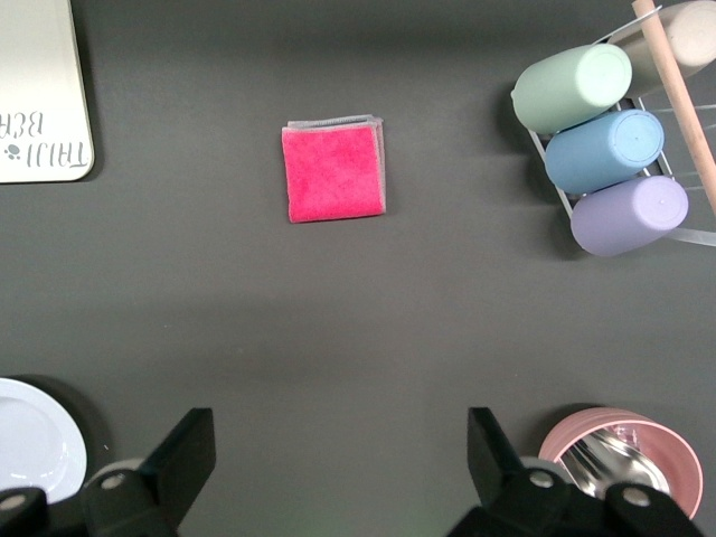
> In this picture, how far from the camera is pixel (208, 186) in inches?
21.8 in.
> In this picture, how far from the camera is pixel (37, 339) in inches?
23.6 in.
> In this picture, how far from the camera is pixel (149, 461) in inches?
4.6 in.
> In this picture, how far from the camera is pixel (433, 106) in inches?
20.9 in.
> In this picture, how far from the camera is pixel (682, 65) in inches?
14.3 in.
